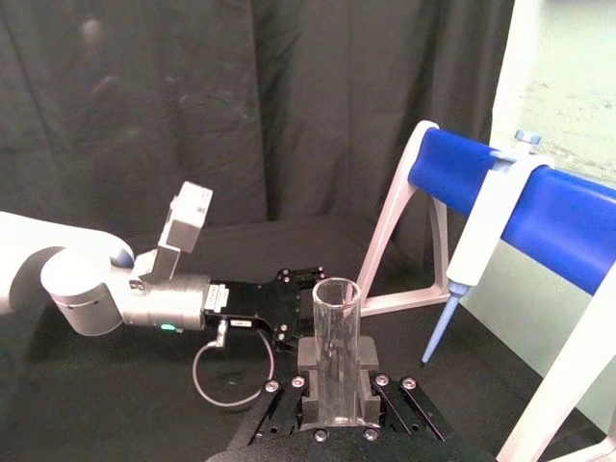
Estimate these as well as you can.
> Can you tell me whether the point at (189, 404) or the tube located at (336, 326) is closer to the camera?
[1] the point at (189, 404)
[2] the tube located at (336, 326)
2
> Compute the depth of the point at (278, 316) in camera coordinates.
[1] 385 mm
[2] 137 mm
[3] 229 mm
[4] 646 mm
1
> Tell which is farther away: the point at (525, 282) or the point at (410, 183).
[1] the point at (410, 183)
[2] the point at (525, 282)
2
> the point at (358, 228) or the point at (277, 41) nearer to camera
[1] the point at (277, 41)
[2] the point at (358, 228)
1
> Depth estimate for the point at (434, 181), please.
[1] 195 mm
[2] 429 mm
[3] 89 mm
2
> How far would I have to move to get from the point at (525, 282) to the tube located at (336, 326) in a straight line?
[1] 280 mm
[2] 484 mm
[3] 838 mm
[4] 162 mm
3
